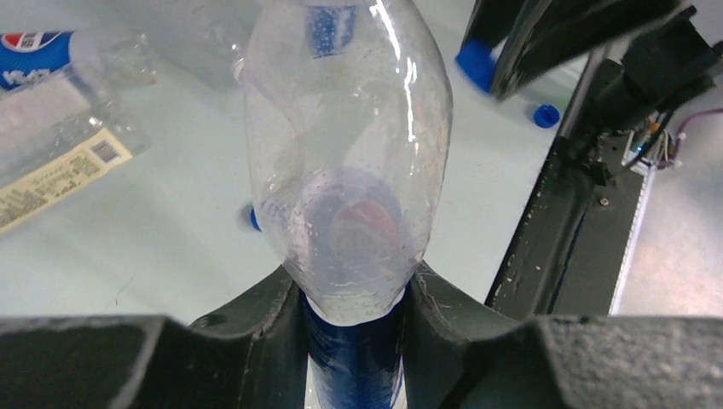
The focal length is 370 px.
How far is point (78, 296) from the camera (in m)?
0.33
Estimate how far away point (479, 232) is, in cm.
41.1
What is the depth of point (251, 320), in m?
0.07
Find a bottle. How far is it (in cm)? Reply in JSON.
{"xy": [112, 50], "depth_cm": 37.6}
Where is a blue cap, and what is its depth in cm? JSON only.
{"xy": [475, 61], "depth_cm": 18.6}
